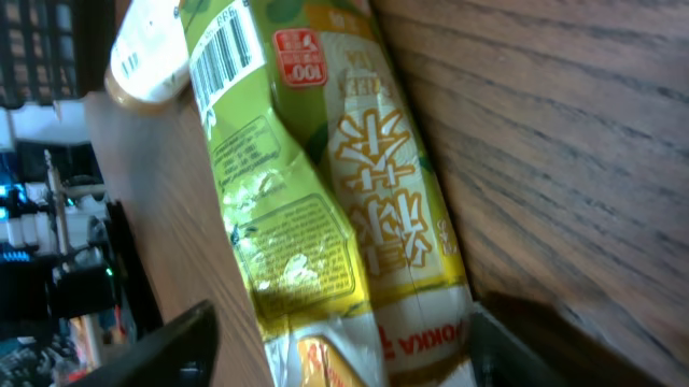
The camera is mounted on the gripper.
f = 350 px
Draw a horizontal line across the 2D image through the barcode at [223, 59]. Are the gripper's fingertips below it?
yes
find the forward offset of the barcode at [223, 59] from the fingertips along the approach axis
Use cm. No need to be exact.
3 cm
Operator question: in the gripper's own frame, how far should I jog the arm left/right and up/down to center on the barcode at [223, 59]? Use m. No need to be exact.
0.03 m to the left, then 0.06 m up
